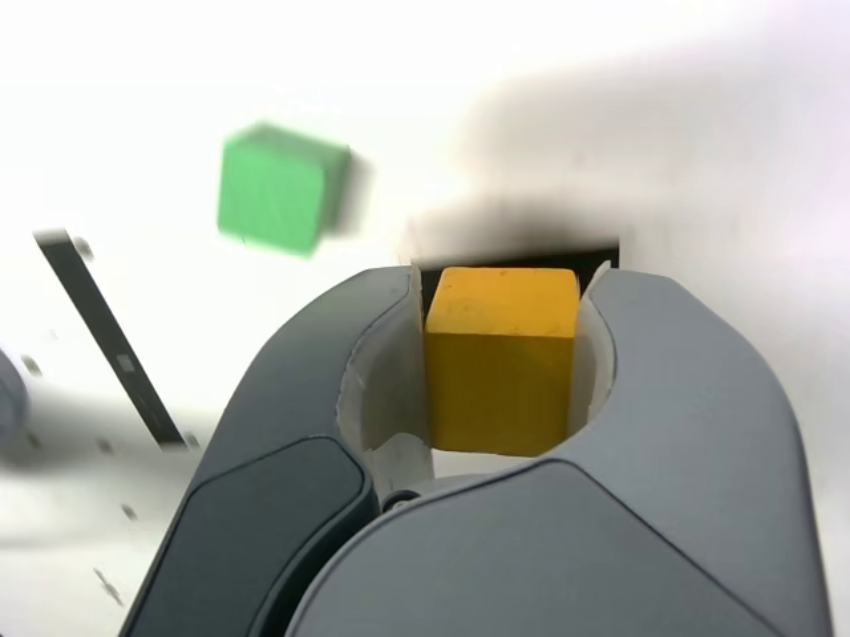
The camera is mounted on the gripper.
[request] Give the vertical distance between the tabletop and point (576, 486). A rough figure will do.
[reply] Its height is 185 millimetres.
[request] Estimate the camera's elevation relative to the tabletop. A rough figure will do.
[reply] The camera is at 228 millimetres.
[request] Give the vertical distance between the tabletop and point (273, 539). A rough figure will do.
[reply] It's 190 millimetres up.
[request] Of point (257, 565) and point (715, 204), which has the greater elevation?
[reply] Point (257, 565) is higher.
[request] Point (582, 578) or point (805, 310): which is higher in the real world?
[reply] It's point (582, 578).
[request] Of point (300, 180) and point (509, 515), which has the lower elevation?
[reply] It's point (300, 180).
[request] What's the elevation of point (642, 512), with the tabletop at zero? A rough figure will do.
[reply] Its height is 188 millimetres.
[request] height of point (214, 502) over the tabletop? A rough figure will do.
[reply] It's 185 millimetres up.
